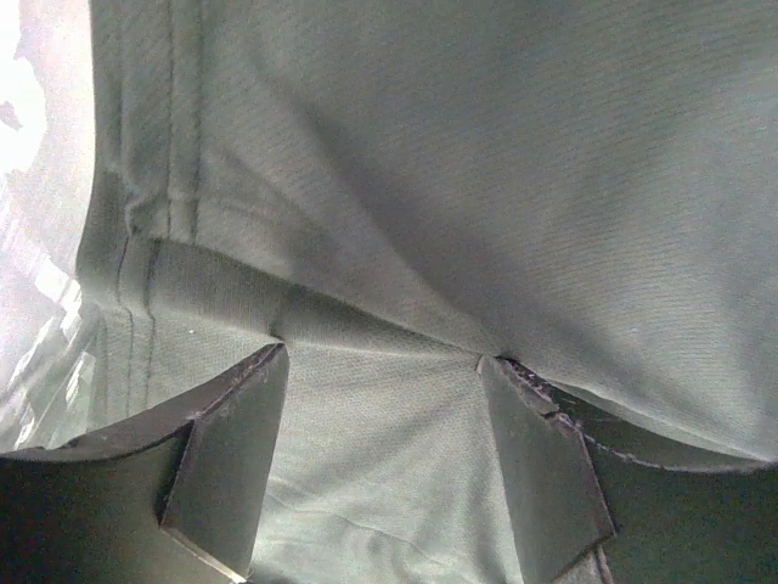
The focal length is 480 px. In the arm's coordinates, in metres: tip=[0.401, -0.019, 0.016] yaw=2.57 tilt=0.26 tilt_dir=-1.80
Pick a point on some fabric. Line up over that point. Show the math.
Fabric: pixel (536, 183)
Spot straight below the gripper: (384, 357)
Gap right in the picture ≈ 0.035 m
Gap up in the picture ≈ 0.060 m
Picture right, in the arm's axes = (cos(yaw), sin(yaw)) = (cos(2.57), sin(2.57)) = (-0.841, 0.541)
Picture up, in the arm's axes = (-sin(yaw), cos(yaw)) = (-0.541, -0.841)
Move = gap right * picture right + gap up * picture up = 0.035 * (-0.841, 0.541) + 0.060 * (-0.541, -0.841) = (-0.062, -0.032) m
Goal = tip + move = (0.401, -0.019) + (-0.062, -0.032) = (0.339, -0.051) m
Distance to move = sqrt((-0.062)^2 + (-0.032)^2) = 0.070 m
Already lined up (within 0.02 m)? 0.070 >= 0.02, so no
